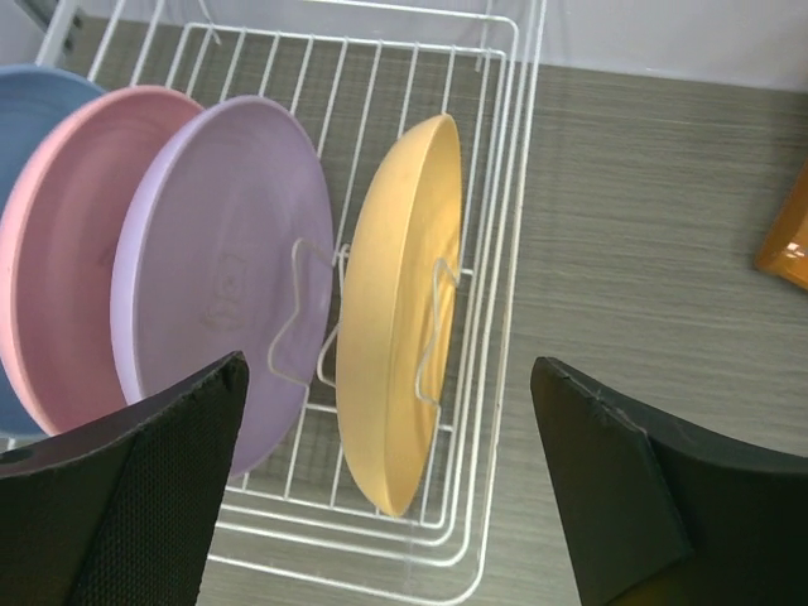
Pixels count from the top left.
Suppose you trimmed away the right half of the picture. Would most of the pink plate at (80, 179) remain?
yes
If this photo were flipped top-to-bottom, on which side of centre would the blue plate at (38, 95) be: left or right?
left
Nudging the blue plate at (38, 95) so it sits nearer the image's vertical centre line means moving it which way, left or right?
right
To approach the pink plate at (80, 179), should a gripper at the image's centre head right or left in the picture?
left
